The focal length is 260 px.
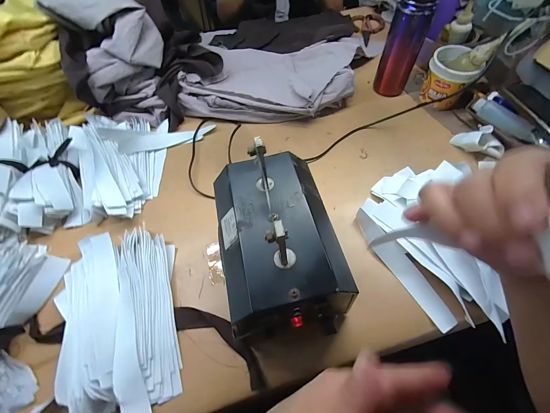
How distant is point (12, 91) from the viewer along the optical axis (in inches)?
20.30

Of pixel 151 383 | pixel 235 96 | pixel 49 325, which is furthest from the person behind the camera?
pixel 235 96

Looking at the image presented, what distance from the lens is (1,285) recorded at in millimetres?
357

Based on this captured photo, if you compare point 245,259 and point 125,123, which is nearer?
point 245,259

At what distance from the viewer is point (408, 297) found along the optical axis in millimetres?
373

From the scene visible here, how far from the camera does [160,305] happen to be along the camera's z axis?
383mm

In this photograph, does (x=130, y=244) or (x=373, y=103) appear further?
(x=373, y=103)

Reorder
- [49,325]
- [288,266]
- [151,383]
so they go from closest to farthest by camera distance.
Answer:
[288,266] → [151,383] → [49,325]

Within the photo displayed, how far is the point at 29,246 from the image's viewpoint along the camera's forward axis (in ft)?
1.36

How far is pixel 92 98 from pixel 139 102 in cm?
9.0

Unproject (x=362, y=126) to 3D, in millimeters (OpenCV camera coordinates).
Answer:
(194, -177, 576)

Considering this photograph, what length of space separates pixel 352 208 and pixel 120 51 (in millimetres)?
539

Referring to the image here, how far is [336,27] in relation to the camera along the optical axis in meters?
0.66

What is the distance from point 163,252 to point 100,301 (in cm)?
10.8

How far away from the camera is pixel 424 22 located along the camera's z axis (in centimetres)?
49.0

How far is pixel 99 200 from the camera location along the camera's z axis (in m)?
0.44

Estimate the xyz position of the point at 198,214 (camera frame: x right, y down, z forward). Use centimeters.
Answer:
(-14.0, 1.4, 47.2)

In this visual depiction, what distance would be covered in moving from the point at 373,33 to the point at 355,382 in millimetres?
900

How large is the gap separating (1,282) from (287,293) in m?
0.42

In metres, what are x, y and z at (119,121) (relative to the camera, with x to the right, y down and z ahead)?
(-0.345, -0.189, 0.575)

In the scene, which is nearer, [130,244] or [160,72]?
[130,244]

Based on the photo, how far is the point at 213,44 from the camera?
69.0cm

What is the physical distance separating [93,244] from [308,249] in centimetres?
37.0
